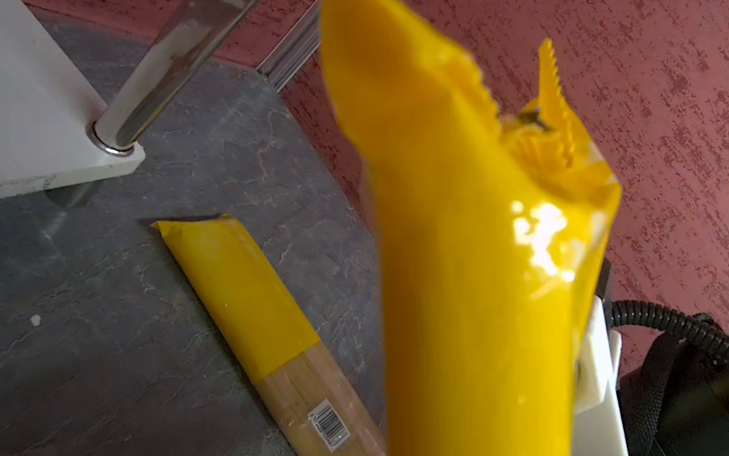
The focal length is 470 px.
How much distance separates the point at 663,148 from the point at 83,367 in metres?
0.664

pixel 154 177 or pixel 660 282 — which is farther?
pixel 660 282

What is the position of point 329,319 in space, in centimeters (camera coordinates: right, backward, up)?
(-3.5, -56.0, -10.0)

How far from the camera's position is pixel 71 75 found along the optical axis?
0.414m

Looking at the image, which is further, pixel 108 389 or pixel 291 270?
pixel 291 270

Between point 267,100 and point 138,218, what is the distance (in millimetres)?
344

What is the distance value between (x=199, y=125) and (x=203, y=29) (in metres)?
0.272

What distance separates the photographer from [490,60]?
690 mm

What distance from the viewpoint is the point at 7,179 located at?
327 mm

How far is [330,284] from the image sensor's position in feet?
1.966

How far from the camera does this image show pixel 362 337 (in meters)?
0.580

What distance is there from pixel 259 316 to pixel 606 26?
0.565m

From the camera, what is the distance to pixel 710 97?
0.552 metres

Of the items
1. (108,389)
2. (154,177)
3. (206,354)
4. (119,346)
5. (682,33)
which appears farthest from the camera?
(682,33)

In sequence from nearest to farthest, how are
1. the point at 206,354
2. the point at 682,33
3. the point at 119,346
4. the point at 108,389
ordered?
the point at 108,389 < the point at 119,346 < the point at 206,354 < the point at 682,33

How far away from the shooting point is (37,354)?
1.128ft

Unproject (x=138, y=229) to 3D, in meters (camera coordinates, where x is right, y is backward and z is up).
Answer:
(-0.185, -0.459, -0.003)

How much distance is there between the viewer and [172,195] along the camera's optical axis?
512 mm

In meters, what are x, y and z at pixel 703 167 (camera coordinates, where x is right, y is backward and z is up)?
(0.462, -0.563, 0.079)

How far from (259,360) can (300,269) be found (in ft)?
0.516

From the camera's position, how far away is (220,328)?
443 mm

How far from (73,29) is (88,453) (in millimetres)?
403
